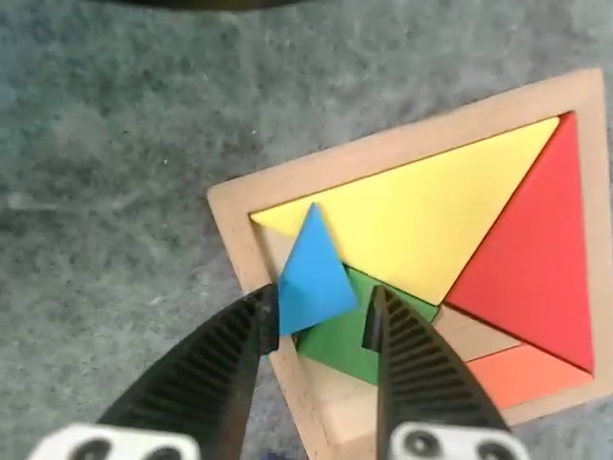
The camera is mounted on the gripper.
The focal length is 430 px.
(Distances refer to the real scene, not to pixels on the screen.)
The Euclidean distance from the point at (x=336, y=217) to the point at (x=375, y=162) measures 2.1 cm.
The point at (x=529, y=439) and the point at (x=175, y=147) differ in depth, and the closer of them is the point at (x=175, y=147).
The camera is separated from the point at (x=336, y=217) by 13.8 cm.
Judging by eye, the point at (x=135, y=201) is 13.8 cm from the camera.
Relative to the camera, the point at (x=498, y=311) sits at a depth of 15.5 cm.
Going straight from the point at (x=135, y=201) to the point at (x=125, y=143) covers 1.8 cm.
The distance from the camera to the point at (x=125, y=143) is 13.3 cm.
